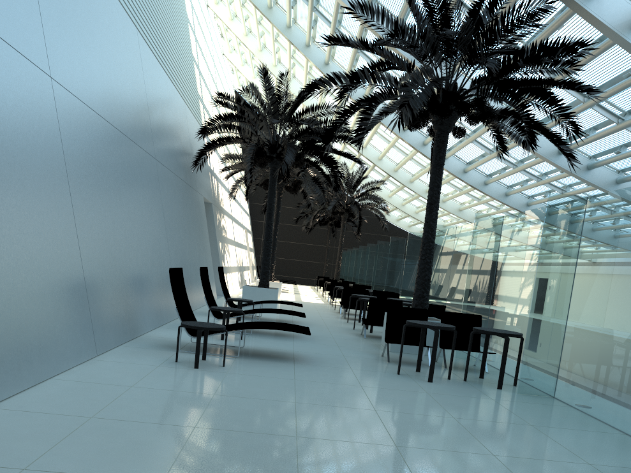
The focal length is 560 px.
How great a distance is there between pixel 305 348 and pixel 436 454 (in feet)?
17.0

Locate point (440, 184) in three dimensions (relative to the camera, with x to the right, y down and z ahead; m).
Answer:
(2.32, -0.94, 10.70)

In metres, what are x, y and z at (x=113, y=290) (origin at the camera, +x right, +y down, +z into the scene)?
(-2.82, 0.75, 7.76)

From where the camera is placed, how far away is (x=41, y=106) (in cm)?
639

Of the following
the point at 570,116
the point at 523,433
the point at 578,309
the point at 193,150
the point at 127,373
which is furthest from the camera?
the point at 193,150

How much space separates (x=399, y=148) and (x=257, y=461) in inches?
908

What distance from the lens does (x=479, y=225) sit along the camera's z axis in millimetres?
10147

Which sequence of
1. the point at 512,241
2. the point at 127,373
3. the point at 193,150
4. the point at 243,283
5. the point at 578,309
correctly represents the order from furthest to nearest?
the point at 243,283 → the point at 193,150 → the point at 512,241 → the point at 578,309 → the point at 127,373

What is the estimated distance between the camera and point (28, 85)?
616 centimetres

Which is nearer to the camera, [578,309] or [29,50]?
[29,50]

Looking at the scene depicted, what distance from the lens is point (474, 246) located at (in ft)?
33.2

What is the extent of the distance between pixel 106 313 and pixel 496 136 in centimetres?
879

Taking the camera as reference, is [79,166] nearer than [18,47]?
No

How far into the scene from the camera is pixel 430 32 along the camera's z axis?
9.54 metres

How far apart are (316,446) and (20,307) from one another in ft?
9.91

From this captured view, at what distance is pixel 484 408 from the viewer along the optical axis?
240 inches

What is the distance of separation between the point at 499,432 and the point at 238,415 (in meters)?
2.50

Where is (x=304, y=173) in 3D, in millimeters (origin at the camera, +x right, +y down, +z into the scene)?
(-378, -2023, 18904)

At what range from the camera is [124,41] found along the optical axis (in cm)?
1076

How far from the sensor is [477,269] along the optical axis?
1011cm

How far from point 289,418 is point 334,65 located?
19444 millimetres

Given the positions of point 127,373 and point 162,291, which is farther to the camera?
point 162,291

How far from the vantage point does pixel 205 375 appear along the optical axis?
20.5 feet
